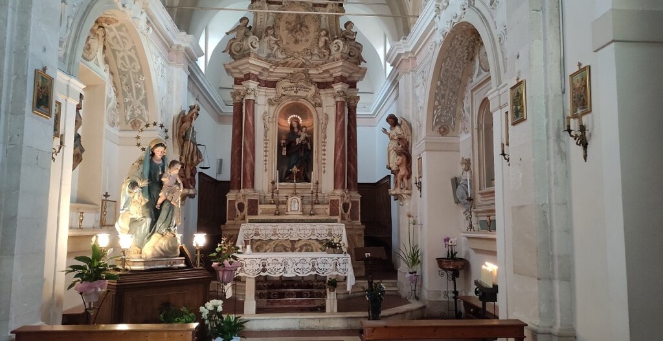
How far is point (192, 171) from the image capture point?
10.2m

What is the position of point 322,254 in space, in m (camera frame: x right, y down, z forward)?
(-0.14, 1.36, 8.12)

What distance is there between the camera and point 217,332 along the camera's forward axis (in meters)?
5.37

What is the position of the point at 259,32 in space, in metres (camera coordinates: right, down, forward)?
(-1.67, -3.22, 11.74)

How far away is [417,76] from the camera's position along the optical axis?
401 inches

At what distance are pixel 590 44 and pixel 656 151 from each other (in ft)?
3.51

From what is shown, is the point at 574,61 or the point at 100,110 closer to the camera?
the point at 574,61

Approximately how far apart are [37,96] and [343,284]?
21.9 ft

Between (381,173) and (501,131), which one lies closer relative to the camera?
(501,131)

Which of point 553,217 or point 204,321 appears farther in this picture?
point 204,321

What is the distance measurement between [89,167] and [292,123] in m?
4.96

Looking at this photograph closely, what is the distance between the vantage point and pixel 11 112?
14.0 ft

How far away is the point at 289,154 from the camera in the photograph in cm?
1179

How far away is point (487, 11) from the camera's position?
6.37 metres

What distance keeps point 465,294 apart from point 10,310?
7.16 metres

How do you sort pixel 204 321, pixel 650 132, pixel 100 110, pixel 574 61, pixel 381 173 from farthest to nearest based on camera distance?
pixel 381 173, pixel 100 110, pixel 204 321, pixel 574 61, pixel 650 132

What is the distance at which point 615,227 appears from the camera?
378 cm

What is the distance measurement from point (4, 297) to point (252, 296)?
406 cm

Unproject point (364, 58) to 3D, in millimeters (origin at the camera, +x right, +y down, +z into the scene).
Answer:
(1104, -3708, 16656)

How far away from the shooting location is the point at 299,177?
1165cm

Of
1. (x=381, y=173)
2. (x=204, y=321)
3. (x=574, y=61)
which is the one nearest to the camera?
(x=574, y=61)

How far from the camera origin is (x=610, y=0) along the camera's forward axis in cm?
389

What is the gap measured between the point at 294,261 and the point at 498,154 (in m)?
3.67
